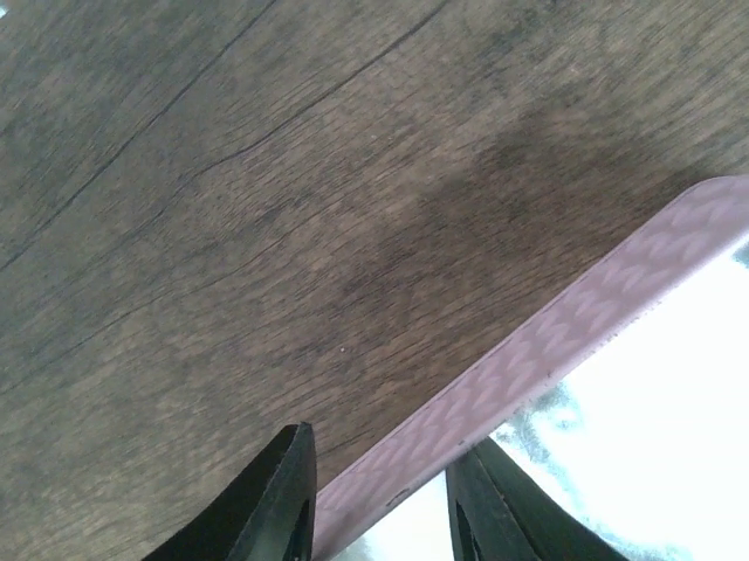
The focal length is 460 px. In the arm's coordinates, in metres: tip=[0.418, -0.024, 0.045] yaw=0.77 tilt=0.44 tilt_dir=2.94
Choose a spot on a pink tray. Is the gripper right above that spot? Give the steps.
Pink tray: at (562, 339)
Spot straight below the gripper: (399, 423)
Gap right in the image ≈ 0.035 m
Gap up in the image ≈ 0.025 m
Image right, in the arm's axes = (cos(yaw), sin(yaw)) = (cos(0.77), sin(0.77)) = (0.718, 0.696)
Image up, in the arm's axes = (-sin(yaw), cos(yaw)) = (-0.696, 0.718)
Move = gap right × image right + gap up × image up = 0.035 × (0.718, 0.696) + 0.025 × (-0.696, 0.718) = (0.008, 0.042) m
Target = tip + move = (0.418, -0.024) + (0.008, 0.042) = (0.426, 0.018) m
Distance to move = √(0.008² + 0.042²) = 0.043 m
Lined up (within 0.02 m)? 0.043 ≥ 0.02, so no
